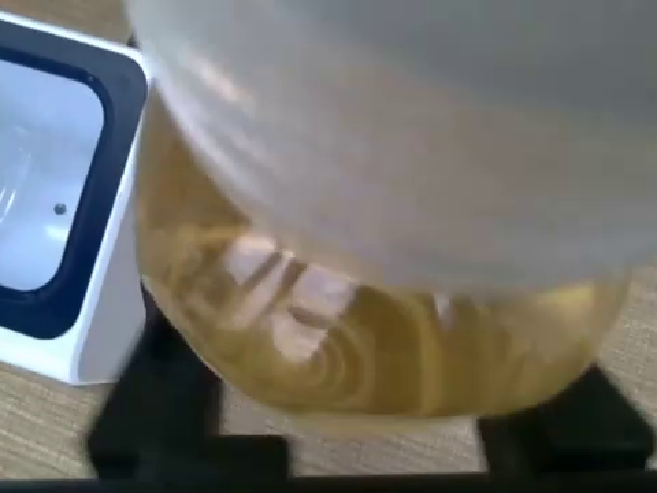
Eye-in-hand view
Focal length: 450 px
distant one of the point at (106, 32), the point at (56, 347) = the point at (106, 32)
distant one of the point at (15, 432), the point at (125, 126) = the point at (15, 432)
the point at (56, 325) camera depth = 0.116 metres
